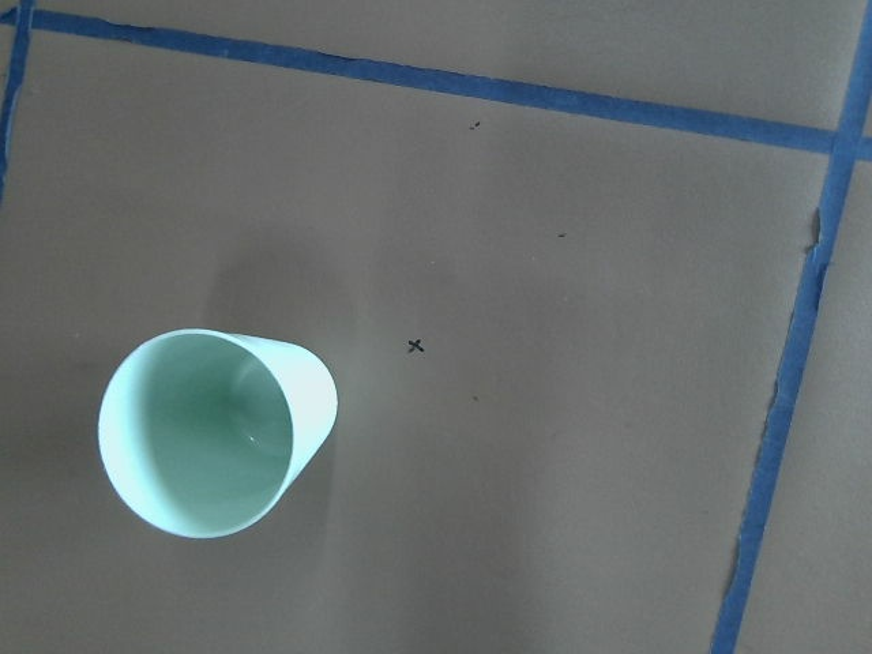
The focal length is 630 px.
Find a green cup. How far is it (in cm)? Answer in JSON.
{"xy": [215, 416], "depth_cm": 29.9}
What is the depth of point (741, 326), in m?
0.277
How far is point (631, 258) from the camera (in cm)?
28.3
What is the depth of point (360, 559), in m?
0.307
